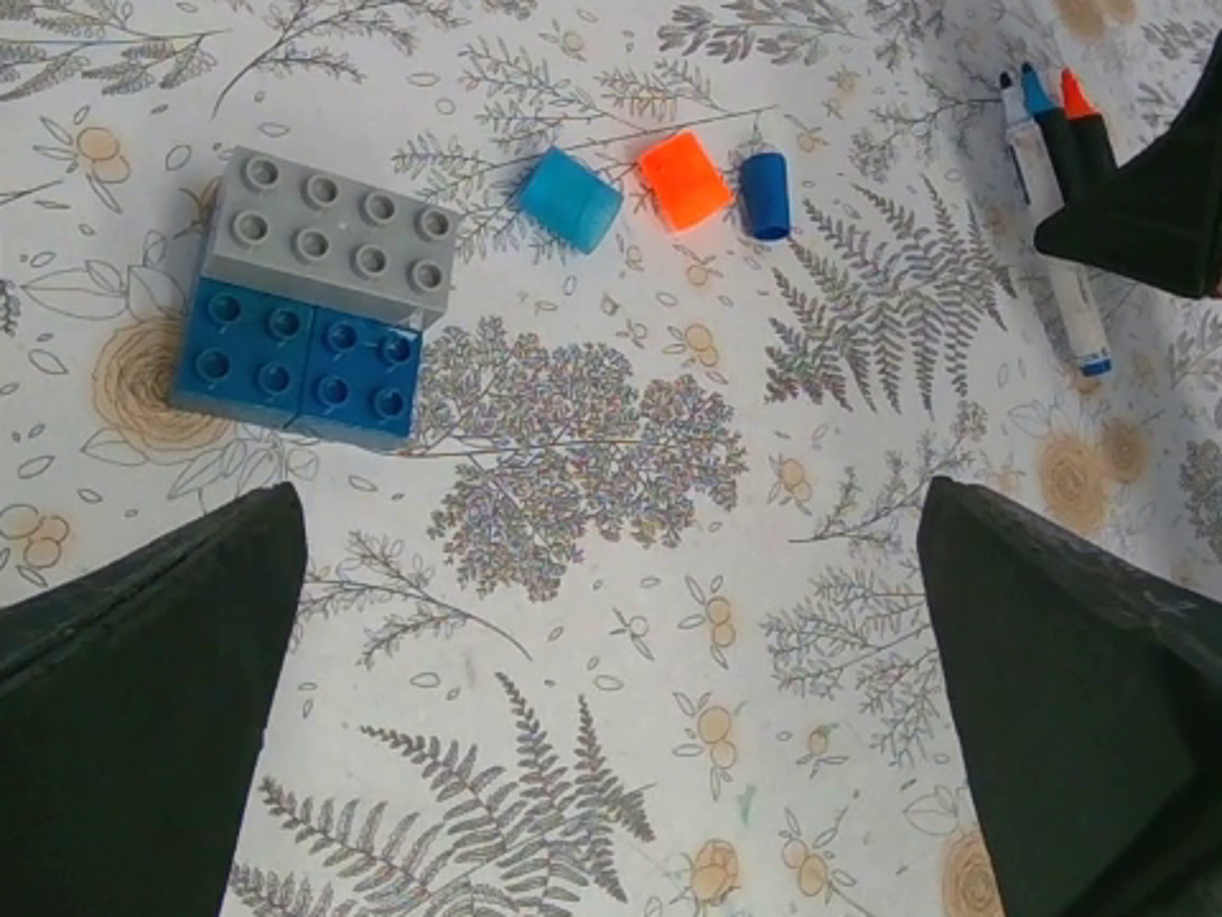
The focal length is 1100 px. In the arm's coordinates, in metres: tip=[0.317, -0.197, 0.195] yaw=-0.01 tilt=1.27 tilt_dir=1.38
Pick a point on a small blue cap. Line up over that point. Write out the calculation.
Small blue cap: pixel (767, 166)
Going straight down, the gripper lands at: (285, 635)
Offset right in the picture ≈ 0.157 m
Offset up in the picture ≈ 0.181 m
Picture right, in the arm's axes = (cos(yaw), sin(yaw)) = (cos(-0.01), sin(-0.01)) = (1.000, -0.010)
Picture up, in the arm's axes = (-sin(yaw), cos(yaw)) = (0.010, 1.000)
Move = offset right · picture right + offset up · picture up = 0.157 · (1.000, -0.010) + 0.181 · (0.010, 1.000) = (0.159, 0.179) m
Goal = tip + move = (0.317, -0.197) + (0.159, 0.179) = (0.476, -0.018) m
Distance to move = √(0.159² + 0.179²) = 0.239 m
Lined up to begin with (within 0.02 m)? 0.239 ≥ 0.02, so no
